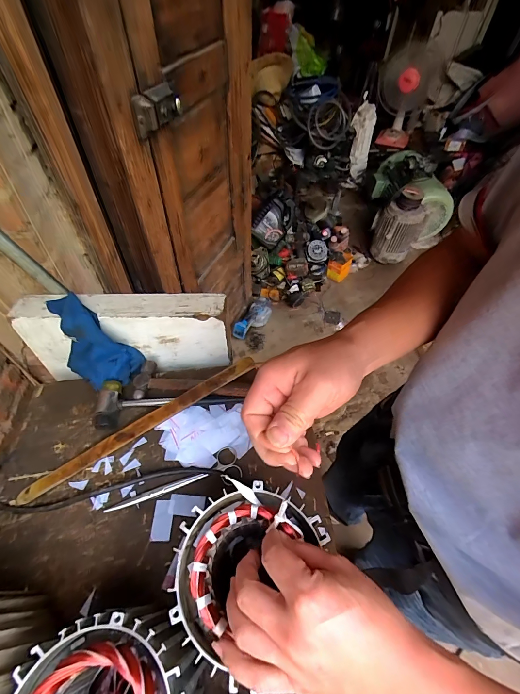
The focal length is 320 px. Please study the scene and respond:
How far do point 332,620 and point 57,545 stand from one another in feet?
1.242

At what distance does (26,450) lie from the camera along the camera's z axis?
1.555 ft

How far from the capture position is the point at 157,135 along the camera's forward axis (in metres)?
0.574

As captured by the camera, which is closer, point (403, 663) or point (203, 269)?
point (403, 663)

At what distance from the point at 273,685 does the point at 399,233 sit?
1.517 m

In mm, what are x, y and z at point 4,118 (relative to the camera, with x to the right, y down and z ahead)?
(-338, -301, 420)

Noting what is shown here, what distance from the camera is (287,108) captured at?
3.930 feet

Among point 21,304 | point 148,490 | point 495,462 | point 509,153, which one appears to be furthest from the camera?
point 509,153

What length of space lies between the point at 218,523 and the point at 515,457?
0.254m

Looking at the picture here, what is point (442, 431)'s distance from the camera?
293 mm

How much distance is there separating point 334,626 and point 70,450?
1.437ft

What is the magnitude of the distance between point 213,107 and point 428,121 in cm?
131.3

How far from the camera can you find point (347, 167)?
1.541 metres

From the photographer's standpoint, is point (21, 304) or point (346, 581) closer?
point (346, 581)

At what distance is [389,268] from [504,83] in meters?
0.821

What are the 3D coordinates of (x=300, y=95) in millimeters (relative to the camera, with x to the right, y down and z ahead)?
(147, -926, 1170)

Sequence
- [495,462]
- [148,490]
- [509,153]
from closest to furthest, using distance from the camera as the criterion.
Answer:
[495,462]
[148,490]
[509,153]

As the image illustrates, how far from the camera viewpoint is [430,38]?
1325 millimetres

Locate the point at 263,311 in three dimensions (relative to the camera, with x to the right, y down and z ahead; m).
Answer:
(0.017, -0.164, 1.463)

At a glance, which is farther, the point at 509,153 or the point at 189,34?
the point at 509,153

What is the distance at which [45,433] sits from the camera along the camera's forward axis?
49.1 cm

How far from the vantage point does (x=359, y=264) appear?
154.6 cm

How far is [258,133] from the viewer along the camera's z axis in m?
1.271
